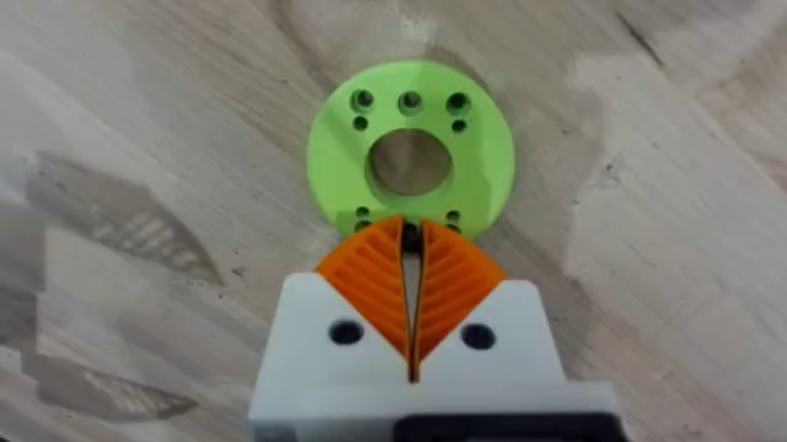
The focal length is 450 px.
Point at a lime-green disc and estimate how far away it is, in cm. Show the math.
Location: (482, 161)
Opposite edges: (308, 145), (513, 151)
Span in pixels = sqrt((513 - 308)**2 + (151 - 145)**2) = 205 px
Physical span ~ 9.0 cm
Distance from the camera = focal length * physical span / span in pixels = 450 * 9.0 / 205 = 19.8 cm
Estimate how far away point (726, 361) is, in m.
0.24
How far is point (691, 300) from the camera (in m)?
0.23
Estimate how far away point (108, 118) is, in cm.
21.1
